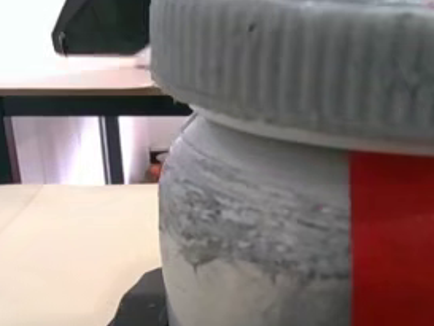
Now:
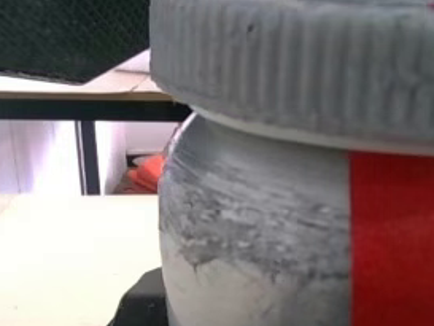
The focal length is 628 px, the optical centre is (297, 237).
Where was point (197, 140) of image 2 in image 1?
on the gripper
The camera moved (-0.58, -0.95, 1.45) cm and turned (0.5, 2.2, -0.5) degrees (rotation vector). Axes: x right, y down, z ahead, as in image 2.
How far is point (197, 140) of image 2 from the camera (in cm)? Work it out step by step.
Match in image 1: it moves with the camera, so can't triangulate
Depth ≈ 6.1 cm
